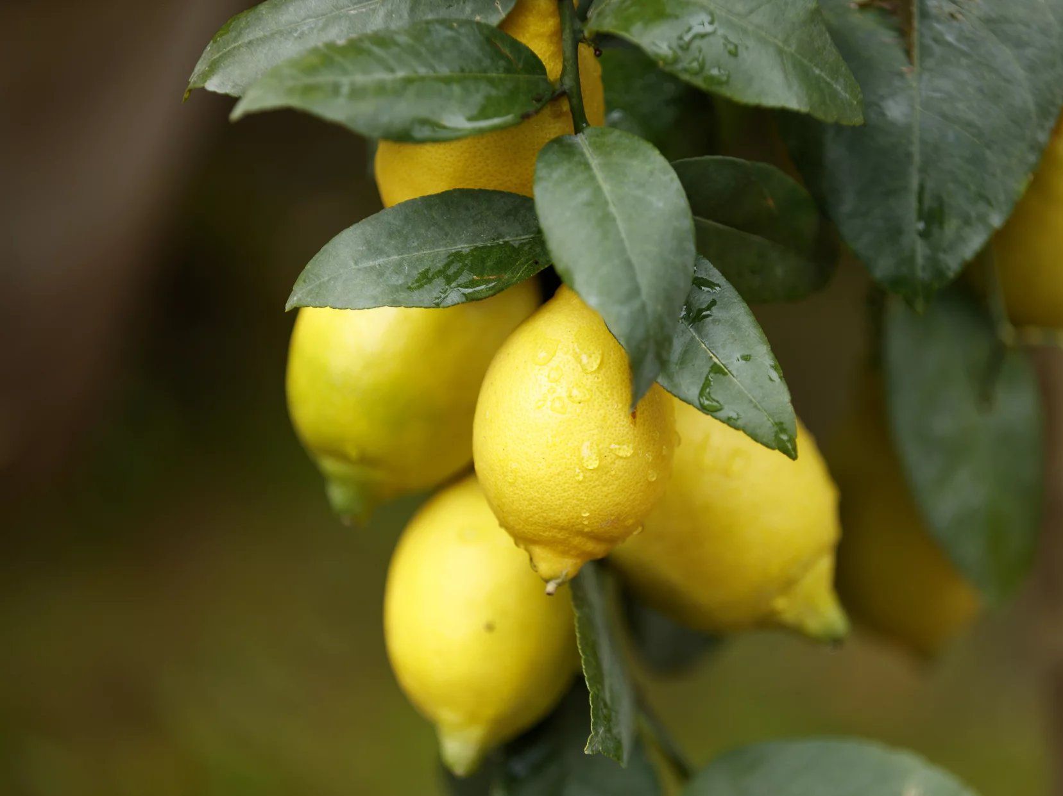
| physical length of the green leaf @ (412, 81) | 74 mm. |
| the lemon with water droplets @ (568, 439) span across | 54 mm. |
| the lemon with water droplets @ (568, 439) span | 77 mm. |
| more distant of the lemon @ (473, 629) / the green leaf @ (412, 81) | The lemon. |
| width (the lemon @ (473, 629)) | 60 mm. |
